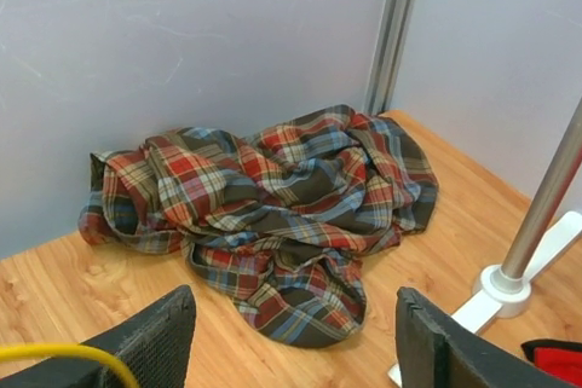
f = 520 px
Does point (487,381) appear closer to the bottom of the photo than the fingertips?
yes

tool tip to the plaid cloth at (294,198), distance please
about 16.8 in

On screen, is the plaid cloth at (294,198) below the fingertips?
no

